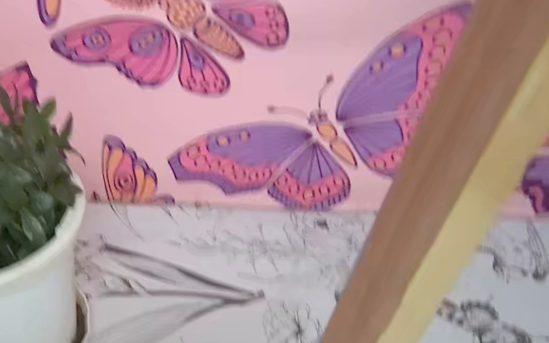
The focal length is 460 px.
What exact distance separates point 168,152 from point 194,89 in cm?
8.0

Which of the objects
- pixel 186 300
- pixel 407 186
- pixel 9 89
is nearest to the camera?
pixel 407 186

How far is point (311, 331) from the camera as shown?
0.440 m

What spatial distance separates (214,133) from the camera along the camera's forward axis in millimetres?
556

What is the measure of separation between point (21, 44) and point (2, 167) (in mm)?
263

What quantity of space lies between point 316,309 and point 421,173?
346 millimetres

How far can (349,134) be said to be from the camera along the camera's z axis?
586 millimetres

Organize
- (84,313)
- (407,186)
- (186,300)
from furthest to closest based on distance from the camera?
(186,300) → (84,313) → (407,186)

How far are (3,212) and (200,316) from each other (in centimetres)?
22.2

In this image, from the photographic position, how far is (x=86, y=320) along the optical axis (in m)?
0.378

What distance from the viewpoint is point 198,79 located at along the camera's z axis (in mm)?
522

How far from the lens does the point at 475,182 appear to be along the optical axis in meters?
0.126

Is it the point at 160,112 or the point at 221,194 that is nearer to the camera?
the point at 160,112

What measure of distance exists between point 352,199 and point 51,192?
0.416 meters

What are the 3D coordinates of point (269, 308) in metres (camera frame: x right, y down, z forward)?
(-0.008, 0.122, 0.453)

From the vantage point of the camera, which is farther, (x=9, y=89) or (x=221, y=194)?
(x=221, y=194)

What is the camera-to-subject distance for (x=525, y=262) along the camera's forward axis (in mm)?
573

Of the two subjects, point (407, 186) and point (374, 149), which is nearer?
point (407, 186)

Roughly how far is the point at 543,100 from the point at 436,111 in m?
0.021

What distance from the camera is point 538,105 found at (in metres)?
0.118

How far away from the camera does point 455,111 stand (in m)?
0.129

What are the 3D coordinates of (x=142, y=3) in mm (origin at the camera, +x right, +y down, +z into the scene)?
(-135, -164, 470)

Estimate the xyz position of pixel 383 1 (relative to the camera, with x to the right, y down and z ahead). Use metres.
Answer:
(0.093, -0.152, 0.522)
